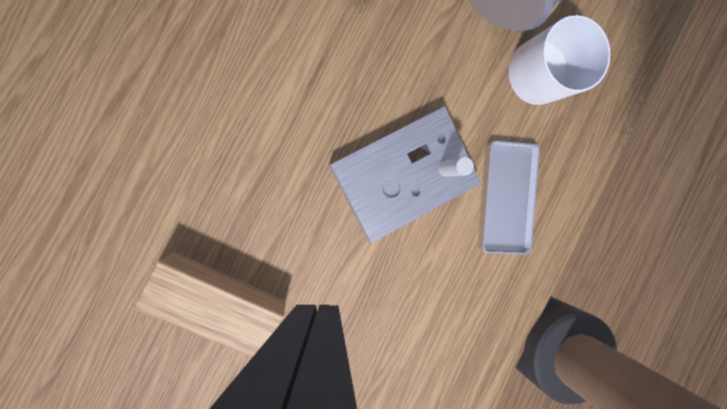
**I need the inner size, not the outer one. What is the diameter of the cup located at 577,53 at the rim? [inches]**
2.3

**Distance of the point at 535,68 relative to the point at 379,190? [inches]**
6.5

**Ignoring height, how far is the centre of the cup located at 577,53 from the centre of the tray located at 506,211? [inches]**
4.8

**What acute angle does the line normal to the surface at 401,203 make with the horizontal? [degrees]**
90

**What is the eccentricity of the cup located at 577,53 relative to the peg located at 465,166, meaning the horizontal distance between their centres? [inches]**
5.3

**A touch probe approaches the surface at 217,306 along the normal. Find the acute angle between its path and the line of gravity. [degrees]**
0

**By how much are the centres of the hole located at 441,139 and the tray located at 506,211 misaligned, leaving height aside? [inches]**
3.5

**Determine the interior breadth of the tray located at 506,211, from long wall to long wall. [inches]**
1.8

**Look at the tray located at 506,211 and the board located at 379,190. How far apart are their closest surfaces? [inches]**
0.4

